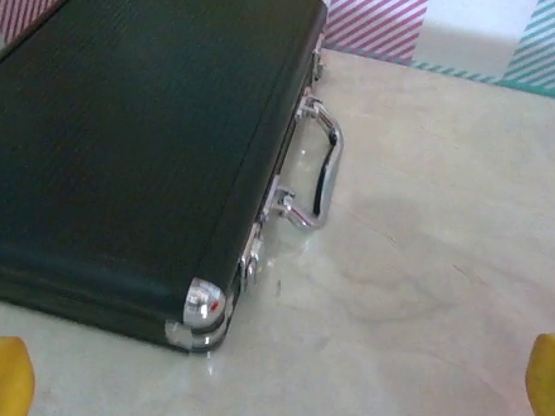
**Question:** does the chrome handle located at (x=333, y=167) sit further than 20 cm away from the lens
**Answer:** yes

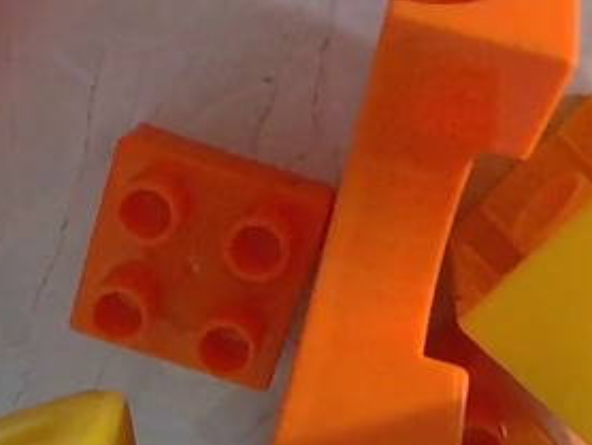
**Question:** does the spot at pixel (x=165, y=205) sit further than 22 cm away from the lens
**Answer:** no

